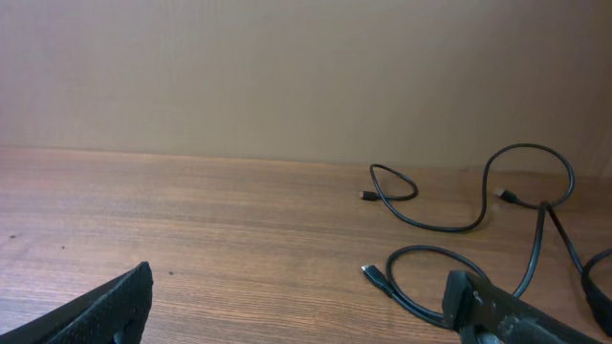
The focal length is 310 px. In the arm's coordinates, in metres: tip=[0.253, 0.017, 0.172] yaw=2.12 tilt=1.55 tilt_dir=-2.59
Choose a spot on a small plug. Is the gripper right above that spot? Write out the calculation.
Small plug: at (373, 273)
Where the gripper would land: below the image
Gap right in the image ≈ 0.081 m
Gap up in the image ≈ 0.191 m
Image right, in the arm's axes = (cos(yaw), sin(yaw)) = (cos(2.12), sin(2.12)) = (-0.522, 0.853)
Image up, in the arm's axes = (-sin(yaw), cos(yaw)) = (-0.853, -0.522)
Move = gap right × image right + gap up × image up = 0.081 × (-0.522, 0.853) + 0.191 × (-0.853, -0.522) = (-0.205, -0.031) m
New position = tip + move = (0.253, 0.017) + (-0.205, -0.031) = (0.048, -0.014) m
Distance to move = √((-0.205)² + (-0.031)²) = 0.207 m
Lined up (within 0.02 m)? 0.207 ≥ 0.02, so no
